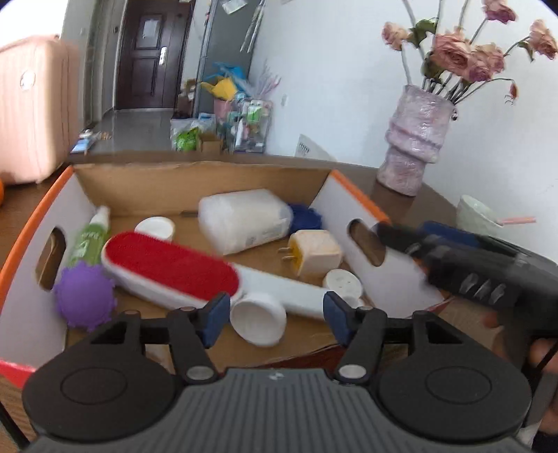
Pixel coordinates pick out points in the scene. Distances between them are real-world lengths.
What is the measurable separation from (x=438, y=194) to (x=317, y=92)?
3.165ft

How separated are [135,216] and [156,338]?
233 millimetres

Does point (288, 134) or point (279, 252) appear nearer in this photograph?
point (279, 252)

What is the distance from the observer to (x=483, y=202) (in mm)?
509

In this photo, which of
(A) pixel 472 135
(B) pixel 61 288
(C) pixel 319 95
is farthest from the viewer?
(C) pixel 319 95

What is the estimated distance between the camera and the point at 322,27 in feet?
3.781

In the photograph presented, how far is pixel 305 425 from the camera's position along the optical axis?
41 millimetres

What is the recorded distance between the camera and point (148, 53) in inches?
123.00

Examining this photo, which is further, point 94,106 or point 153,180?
point 94,106

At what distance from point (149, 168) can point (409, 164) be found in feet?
1.637

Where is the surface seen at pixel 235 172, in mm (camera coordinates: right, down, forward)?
(-49, -70, 293)

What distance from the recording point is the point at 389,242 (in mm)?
151

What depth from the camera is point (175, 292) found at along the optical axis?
0.585ft

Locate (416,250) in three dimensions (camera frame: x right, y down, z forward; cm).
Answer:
(7.8, 1.0, 13.2)

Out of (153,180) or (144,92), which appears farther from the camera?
(144,92)

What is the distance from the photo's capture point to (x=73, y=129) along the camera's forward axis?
0.325m

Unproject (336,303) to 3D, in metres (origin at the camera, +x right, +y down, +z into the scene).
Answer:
(0.028, 0.033, 0.117)

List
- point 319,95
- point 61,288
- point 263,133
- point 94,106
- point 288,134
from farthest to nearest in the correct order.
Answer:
point 94,106 → point 263,133 → point 288,134 → point 319,95 → point 61,288

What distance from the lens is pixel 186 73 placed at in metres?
3.588

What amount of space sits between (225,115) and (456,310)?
2.336 metres

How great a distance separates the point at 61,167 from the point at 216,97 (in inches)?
93.41

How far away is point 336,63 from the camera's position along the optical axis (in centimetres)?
108.7

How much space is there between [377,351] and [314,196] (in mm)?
295
